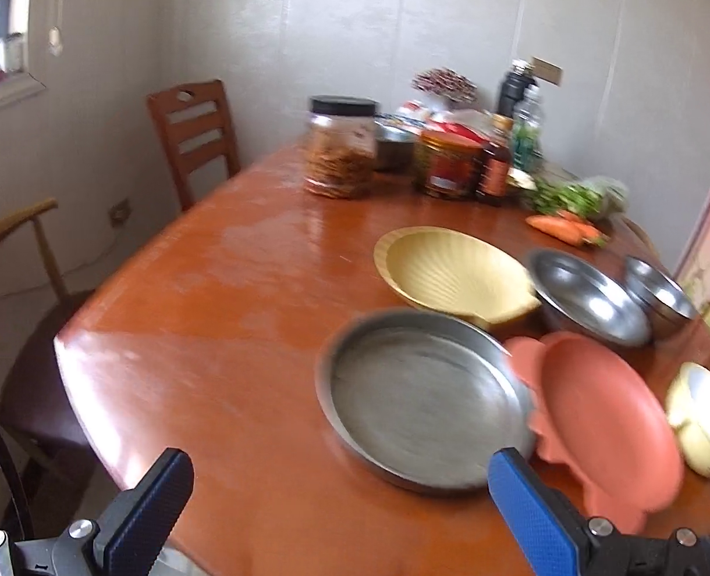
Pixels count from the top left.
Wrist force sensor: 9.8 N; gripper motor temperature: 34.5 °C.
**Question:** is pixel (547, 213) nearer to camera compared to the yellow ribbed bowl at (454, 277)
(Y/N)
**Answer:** N

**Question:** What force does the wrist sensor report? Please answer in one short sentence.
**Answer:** The wrist force sensor reports 9.8 N.

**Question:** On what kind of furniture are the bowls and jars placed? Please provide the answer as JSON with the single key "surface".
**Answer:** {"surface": "table"}

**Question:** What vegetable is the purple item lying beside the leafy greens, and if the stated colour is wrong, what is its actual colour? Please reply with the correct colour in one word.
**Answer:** Orange

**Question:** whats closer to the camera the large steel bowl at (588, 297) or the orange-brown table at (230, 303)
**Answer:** It's the orange-brown table.

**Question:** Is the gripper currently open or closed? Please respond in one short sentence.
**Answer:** The gripper is open.

